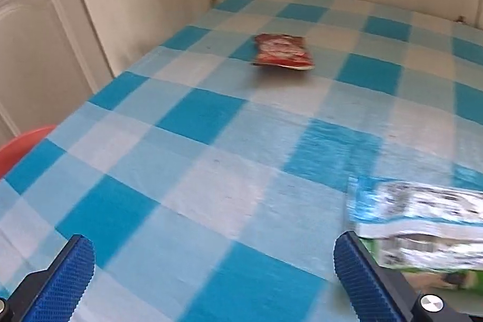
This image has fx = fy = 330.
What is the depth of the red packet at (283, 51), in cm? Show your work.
Physical span ≈ 4.9 cm
Edge pixels: (257, 48), (310, 54)
Apparent span = √((310 − 257)² + (54 − 48)²) = 53 px
Distance = focal length × physical span ÷ apparent span = 330 × 4.9 ÷ 53 = 30.5 cm
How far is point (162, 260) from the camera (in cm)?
17.4
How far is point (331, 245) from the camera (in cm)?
16.3
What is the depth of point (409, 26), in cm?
32.8
